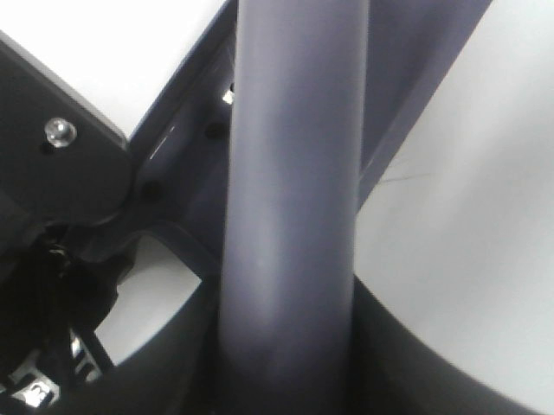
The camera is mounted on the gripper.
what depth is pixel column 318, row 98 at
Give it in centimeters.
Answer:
Estimated at 9.0 cm.
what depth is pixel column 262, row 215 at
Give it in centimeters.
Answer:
Estimated at 8.9 cm.
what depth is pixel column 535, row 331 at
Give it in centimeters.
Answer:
Estimated at 19.5 cm.
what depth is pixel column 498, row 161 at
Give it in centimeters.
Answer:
Estimated at 19.4 cm.
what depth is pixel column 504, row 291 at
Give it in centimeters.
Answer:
Estimated at 19.7 cm.
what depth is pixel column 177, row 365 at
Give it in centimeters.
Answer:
Estimated at 7.4 cm.
